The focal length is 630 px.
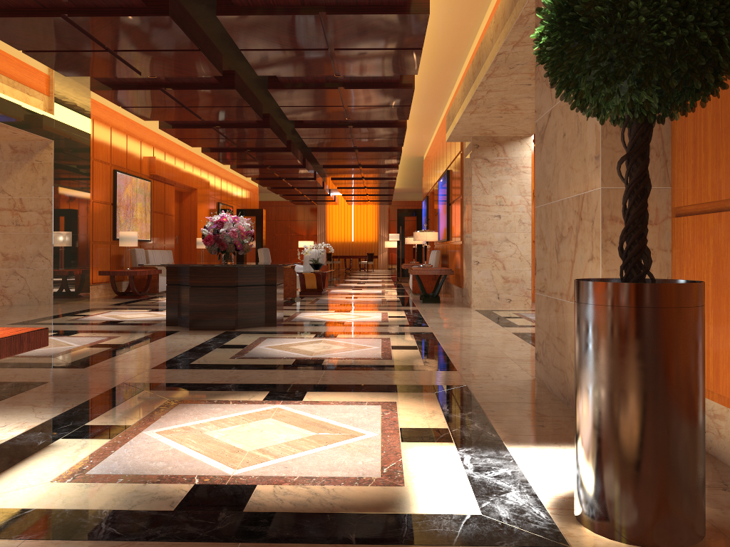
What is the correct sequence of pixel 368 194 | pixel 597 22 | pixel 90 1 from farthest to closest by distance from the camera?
1. pixel 368 194
2. pixel 90 1
3. pixel 597 22

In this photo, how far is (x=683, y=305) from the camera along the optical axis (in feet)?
6.16

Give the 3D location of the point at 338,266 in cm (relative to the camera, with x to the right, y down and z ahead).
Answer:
(-146, 101, 3461)

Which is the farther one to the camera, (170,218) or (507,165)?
(170,218)

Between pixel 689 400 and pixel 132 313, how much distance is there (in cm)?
833

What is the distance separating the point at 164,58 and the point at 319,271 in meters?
6.01

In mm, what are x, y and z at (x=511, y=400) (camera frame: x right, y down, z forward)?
(867, 903, 3739)

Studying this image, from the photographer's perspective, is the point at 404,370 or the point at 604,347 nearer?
the point at 604,347

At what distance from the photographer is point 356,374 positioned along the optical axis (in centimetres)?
454

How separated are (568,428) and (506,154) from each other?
7384 millimetres

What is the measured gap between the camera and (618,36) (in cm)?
185

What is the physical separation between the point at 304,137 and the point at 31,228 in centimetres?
540

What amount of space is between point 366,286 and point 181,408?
1291cm

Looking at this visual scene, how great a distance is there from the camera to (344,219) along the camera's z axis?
3463 centimetres

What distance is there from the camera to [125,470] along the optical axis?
2.53 metres

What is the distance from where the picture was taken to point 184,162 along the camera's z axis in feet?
58.1

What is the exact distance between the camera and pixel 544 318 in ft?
13.7

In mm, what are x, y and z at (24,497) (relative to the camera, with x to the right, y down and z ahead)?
(-1211, 888, 2248)

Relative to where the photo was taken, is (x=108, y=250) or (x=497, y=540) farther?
(x=108, y=250)

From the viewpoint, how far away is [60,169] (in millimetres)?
10740

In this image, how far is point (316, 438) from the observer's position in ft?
9.75

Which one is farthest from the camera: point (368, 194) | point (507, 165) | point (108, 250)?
point (368, 194)

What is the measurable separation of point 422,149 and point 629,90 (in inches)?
729
